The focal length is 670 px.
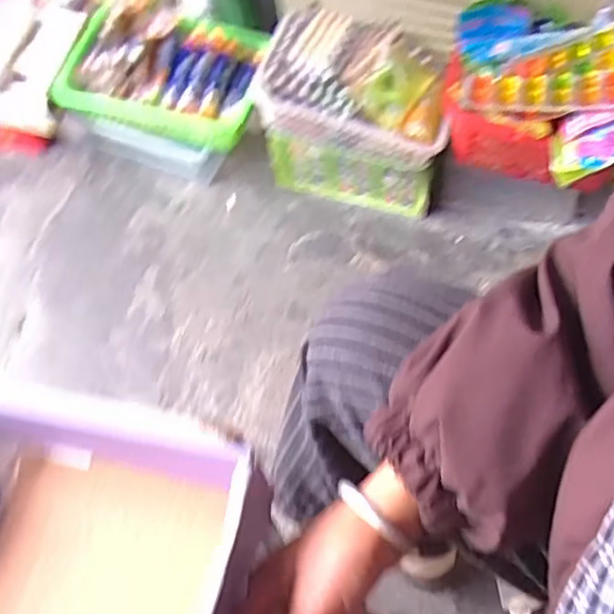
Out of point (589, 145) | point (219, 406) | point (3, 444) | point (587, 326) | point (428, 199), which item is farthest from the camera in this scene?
point (428, 199)

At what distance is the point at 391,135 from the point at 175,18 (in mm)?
391

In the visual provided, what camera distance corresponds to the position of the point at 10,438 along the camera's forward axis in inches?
17.20

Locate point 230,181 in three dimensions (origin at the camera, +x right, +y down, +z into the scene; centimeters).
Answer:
(-11.0, -18.4, 108.8)

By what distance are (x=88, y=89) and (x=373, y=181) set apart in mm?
426

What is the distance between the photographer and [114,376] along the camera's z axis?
1010 mm

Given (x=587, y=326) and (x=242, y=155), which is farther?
(x=242, y=155)

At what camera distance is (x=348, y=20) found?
3.340 feet

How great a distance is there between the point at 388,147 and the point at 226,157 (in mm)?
259

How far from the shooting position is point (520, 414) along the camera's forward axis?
1.042ft

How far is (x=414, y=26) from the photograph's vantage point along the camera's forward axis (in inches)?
38.99

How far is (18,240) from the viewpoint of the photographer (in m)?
1.163

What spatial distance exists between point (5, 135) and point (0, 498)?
2.802 ft

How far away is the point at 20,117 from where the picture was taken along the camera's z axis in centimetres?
105.7

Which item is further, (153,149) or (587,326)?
(153,149)

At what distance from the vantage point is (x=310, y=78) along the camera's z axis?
0.996 m

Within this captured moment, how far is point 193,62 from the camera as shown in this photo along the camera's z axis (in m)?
1.046

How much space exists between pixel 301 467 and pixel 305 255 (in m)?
0.488

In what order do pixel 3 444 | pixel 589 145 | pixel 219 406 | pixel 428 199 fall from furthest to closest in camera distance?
1. pixel 428 199
2. pixel 219 406
3. pixel 589 145
4. pixel 3 444

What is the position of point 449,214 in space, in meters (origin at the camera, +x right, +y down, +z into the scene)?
(0.219, -0.137, 1.033)

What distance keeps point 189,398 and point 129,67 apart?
0.484 meters

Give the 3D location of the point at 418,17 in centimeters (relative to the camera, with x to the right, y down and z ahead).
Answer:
(15.9, -39.1, 98.2)
